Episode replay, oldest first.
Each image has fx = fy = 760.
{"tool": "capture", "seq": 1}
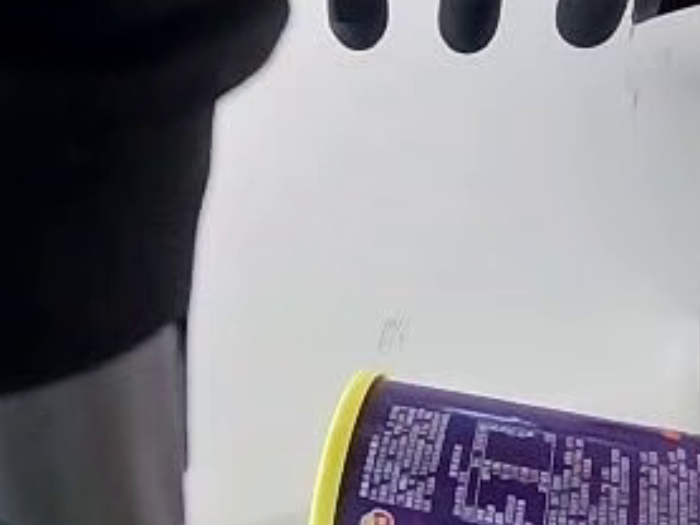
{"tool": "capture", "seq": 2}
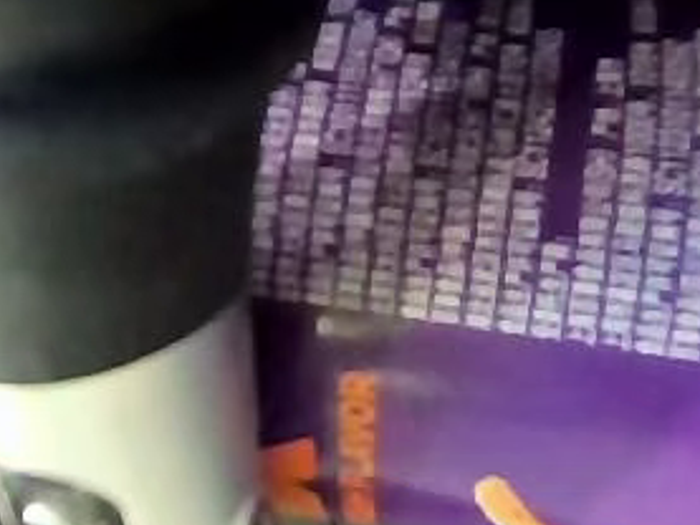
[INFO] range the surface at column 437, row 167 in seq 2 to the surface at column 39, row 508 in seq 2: 5.0 cm
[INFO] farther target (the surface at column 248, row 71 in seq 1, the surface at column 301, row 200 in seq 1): the surface at column 301, row 200 in seq 1
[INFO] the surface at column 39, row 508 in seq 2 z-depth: 7.4 cm
